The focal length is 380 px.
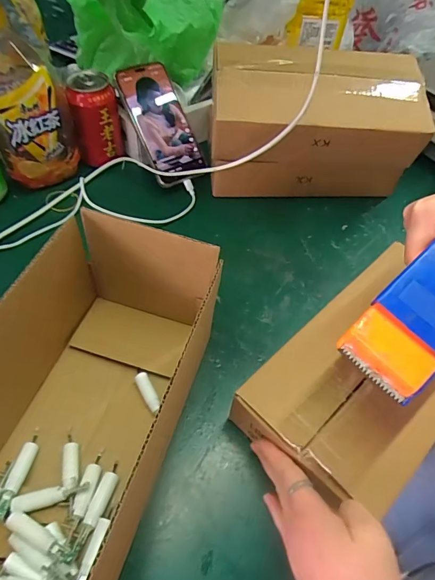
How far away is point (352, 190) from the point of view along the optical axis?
21.91 inches

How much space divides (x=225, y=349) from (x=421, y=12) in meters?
0.784

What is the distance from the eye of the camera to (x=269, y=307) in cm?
44.9

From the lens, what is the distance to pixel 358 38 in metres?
0.785

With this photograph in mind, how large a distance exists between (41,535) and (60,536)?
13mm

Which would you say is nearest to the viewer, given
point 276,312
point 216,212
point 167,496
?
point 167,496

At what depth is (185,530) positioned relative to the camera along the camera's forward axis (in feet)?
1.035

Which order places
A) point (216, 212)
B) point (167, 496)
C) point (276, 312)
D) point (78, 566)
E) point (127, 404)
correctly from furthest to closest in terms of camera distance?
point (216, 212), point (276, 312), point (127, 404), point (167, 496), point (78, 566)

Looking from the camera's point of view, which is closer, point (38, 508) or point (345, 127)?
point (38, 508)

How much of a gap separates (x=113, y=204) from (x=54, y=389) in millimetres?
307

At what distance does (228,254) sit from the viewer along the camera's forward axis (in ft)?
1.604

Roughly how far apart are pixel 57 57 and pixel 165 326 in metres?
0.626

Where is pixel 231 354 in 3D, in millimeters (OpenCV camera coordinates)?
(15, 69, 409)

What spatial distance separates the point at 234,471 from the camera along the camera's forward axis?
345 millimetres

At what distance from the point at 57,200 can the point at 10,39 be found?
185 mm

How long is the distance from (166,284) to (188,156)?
24.5 centimetres

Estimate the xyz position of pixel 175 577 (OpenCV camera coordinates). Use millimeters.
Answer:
(-33, 222, 297)

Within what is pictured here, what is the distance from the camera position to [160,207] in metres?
0.567

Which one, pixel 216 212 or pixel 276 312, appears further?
pixel 216 212

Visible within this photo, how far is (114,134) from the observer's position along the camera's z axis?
1.764 feet

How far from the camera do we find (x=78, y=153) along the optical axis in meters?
0.536

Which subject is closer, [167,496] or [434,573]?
[167,496]

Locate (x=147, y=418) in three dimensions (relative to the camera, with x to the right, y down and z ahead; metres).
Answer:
(-0.066, 0.120, 0.359)
